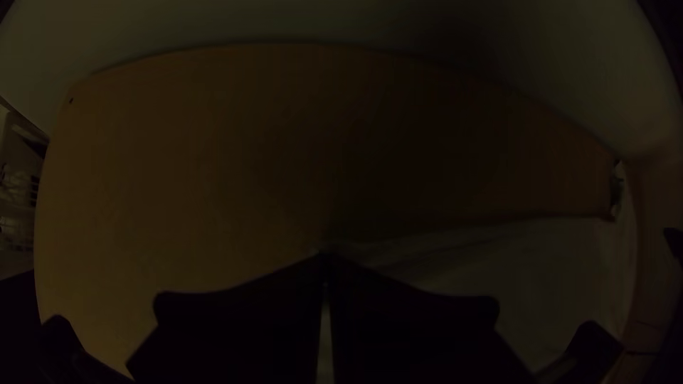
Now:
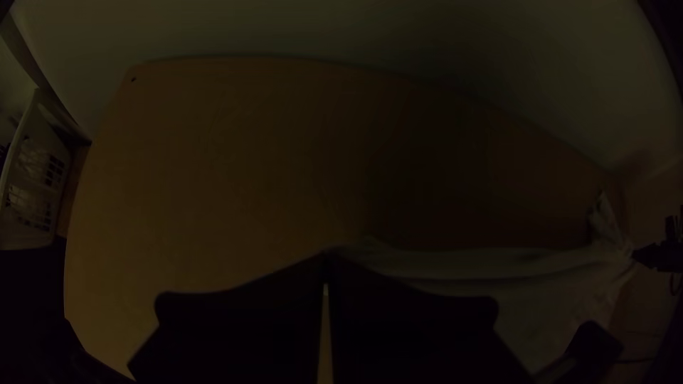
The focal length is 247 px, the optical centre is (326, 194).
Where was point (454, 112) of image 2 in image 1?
[469, 102]
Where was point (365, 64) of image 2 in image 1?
[340, 38]
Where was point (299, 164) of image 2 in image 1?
[237, 207]
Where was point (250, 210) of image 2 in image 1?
[182, 274]
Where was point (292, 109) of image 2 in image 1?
[228, 120]
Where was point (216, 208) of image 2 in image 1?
[146, 269]
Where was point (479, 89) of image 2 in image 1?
[498, 68]
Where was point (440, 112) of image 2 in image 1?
[449, 103]
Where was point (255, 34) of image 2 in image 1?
[190, 19]
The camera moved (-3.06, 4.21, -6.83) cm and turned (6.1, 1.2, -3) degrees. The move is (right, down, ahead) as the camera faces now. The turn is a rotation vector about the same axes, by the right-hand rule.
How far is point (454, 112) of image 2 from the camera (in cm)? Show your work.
Match in image 1: (469, 102)
Lens distortion: too large to triangulate
Estimated depth ≈ 23.4 cm
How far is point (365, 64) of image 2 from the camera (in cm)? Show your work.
Match in image 1: (340, 38)
Lens distortion: too large to triangulate
Estimated depth ≈ 25.5 cm
